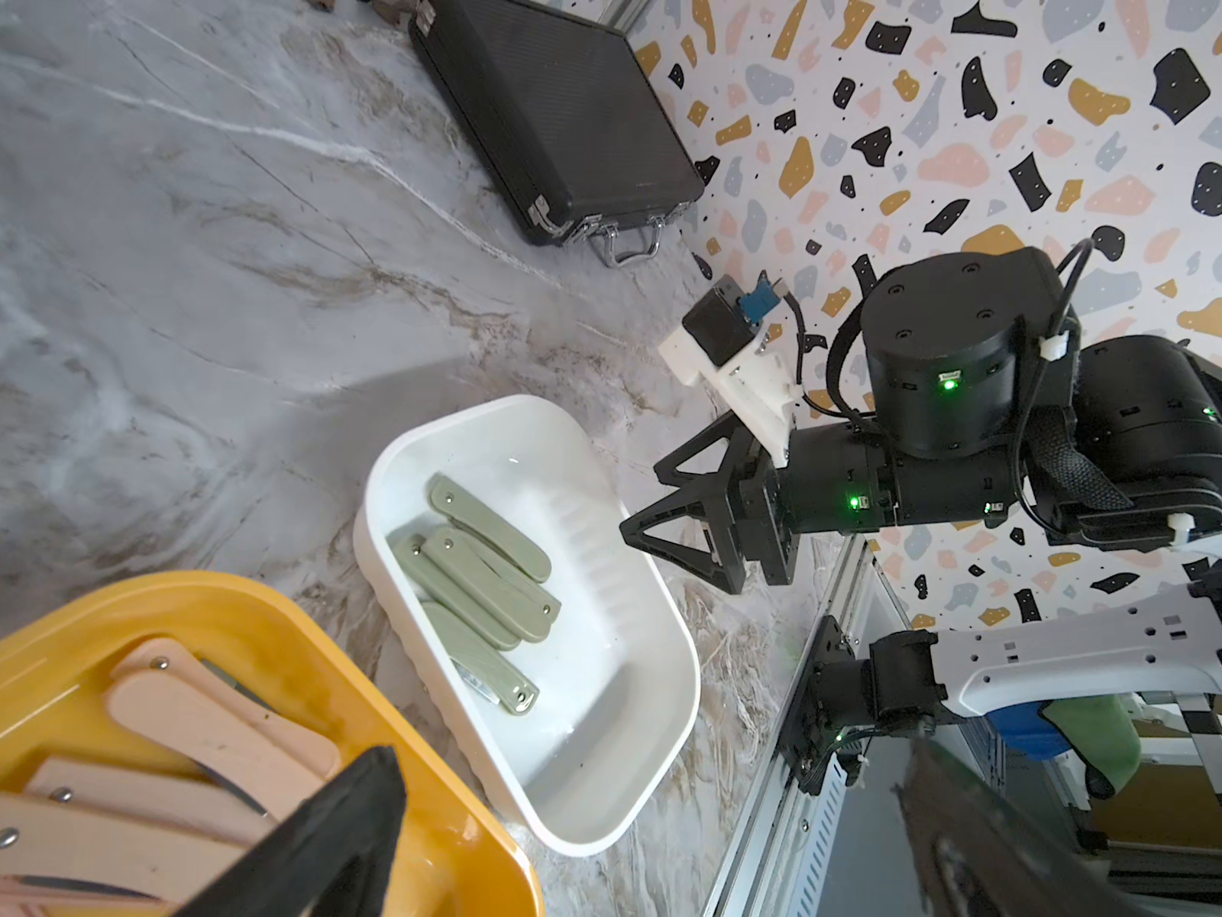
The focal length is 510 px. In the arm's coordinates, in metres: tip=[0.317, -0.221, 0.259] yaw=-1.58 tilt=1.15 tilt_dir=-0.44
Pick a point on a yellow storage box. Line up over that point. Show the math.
Yellow storage box: at (418, 763)
Where the gripper would land: (309, 782)
Error right in the picture ~ 0.028 m
Error up in the picture ~ 0.007 m
Picture right, in the arm's axes = (cos(yaw), sin(yaw)) = (cos(-1.58), sin(-1.58)) = (-0.009, -1.000)
Picture up, in the arm's axes = (-sin(yaw), cos(yaw)) = (1.000, -0.009)
Move = error right * picture right + error up * picture up = 0.028 * (-0.009, -1.000) + 0.007 * (1.000, -0.009) = (0.007, -0.028) m
New position = tip + move = (0.317, -0.221) + (0.007, -0.028) = (0.324, -0.249) m
Length of the move = sqrt(0.007**2 + (-0.028)**2) = 0.029 m
Lined up to begin with (within 0.02 m)? 0.029 >= 0.02, so no
